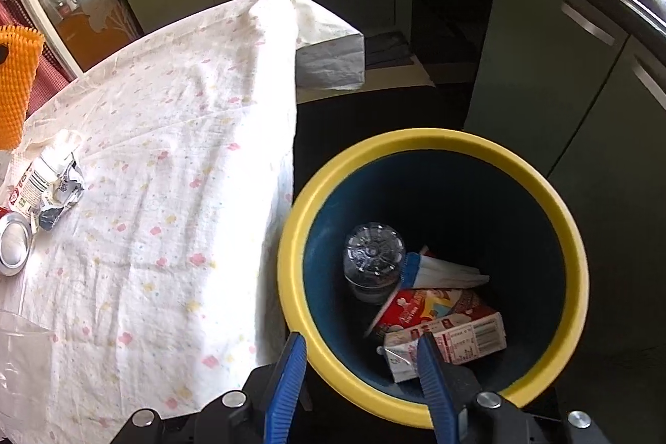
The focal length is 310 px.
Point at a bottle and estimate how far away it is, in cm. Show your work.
Position in the image: (376, 251)
Opposite edges: (344, 257), (400, 268)
Apparent span = √((400 - 344)² + (268 - 257)²) = 57 px
True span ≈ 5.2 cm
Depth = focal length × true span / apparent span = 310 × 5.2 / 57 = 28.3 cm
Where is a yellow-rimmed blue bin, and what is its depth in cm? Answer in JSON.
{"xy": [457, 194], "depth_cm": 28.1}
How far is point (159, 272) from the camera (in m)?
0.17
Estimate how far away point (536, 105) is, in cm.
52.9
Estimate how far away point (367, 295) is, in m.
0.33
